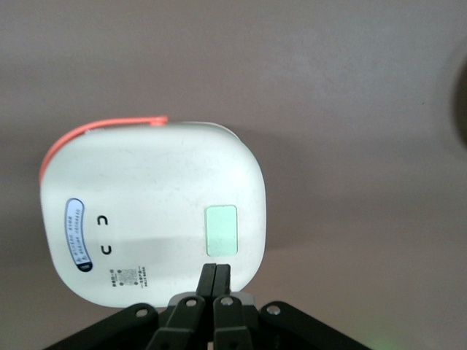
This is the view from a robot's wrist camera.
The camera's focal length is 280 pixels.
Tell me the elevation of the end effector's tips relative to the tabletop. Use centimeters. 25.3 centimetres
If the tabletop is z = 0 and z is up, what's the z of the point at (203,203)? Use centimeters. 17.9 centimetres
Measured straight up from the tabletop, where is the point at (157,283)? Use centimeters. 17.9 centimetres
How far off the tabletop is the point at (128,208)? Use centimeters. 17.9 centimetres
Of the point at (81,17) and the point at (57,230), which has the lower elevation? the point at (81,17)
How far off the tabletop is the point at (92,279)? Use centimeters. 17.8 centimetres
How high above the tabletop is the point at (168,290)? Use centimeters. 17.9 centimetres
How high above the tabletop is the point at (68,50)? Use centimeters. 0.0 centimetres
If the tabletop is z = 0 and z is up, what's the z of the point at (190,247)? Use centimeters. 17.9 centimetres
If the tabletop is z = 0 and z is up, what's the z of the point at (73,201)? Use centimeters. 18.0 centimetres
